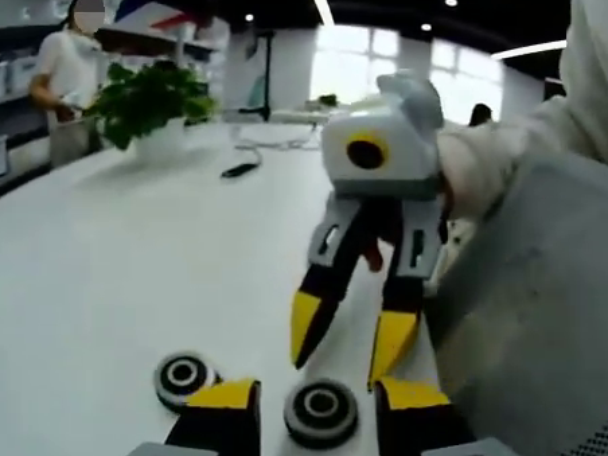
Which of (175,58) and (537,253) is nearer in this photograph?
(537,253)

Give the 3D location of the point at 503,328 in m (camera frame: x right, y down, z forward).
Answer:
(0.156, 0.077, 0.173)

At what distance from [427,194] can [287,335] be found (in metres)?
0.146

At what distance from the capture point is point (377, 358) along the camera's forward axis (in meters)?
0.141

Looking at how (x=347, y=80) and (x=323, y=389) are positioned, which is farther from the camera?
(x=347, y=80)

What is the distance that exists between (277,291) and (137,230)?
0.238 m

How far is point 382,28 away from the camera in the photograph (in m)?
4.019

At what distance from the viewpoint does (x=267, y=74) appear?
1839 millimetres

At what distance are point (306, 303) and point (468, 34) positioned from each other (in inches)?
221.27

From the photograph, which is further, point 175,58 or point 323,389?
point 175,58

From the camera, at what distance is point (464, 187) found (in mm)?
231

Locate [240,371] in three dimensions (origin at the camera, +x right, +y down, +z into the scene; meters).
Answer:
(-0.045, 0.098, 0.175)

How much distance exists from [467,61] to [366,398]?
565.0 centimetres

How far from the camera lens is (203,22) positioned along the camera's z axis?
10.280ft

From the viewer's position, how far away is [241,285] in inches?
10.38

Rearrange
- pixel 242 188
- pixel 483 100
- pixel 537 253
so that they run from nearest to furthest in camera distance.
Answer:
pixel 537 253, pixel 242 188, pixel 483 100

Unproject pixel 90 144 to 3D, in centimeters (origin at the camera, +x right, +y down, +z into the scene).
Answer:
(-106.0, -43.4, 108.9)

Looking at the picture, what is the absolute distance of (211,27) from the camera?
328.6cm

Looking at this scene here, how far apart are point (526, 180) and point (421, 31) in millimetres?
5391

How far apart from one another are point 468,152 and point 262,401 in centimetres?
27.4

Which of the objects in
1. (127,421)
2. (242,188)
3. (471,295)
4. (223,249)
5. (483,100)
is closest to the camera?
(127,421)

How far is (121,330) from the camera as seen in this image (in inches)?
7.61

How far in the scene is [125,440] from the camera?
0.363 ft
